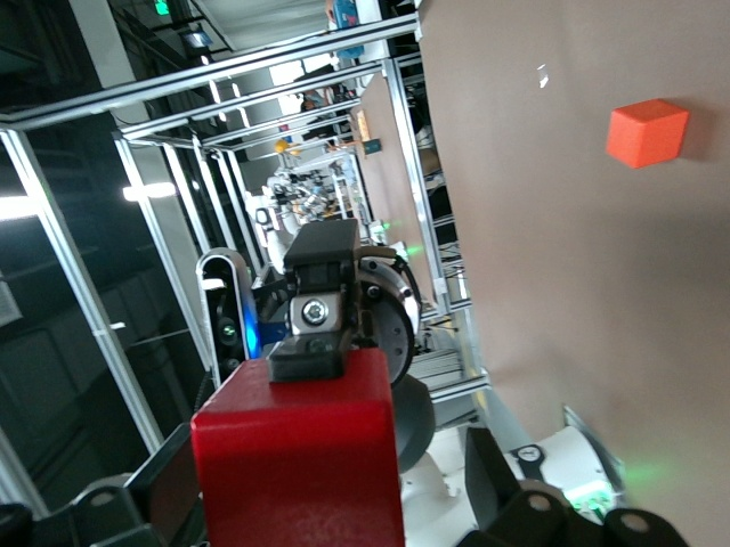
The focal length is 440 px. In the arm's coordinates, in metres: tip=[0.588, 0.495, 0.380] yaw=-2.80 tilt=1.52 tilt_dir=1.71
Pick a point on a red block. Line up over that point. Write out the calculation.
Red block: at (298, 460)
Where the gripper would land: right of the image
Error right in the image ≈ -0.008 m
Error up in the image ≈ 0.047 m
Image right, in the arm's axes = (cos(yaw), sin(yaw)) = (cos(-2.80), sin(-2.80)) = (-0.942, -0.335)
Image up, in the arm's axes = (-sin(yaw), cos(yaw)) = (0.335, -0.942)
Move = error right × image right + error up × image up = -0.008 × (-0.942, -0.335) + 0.047 × (0.335, -0.942) = (0.023, -0.042) m
Goal = tip + move = (0.588, 0.495) + (0.023, -0.042) = (0.611, 0.453) m
Distance to move = √(0.023² + (-0.042)²) = 0.048 m
Lined up to begin with (within 0.02 m)? 0.048 ≥ 0.02, so no
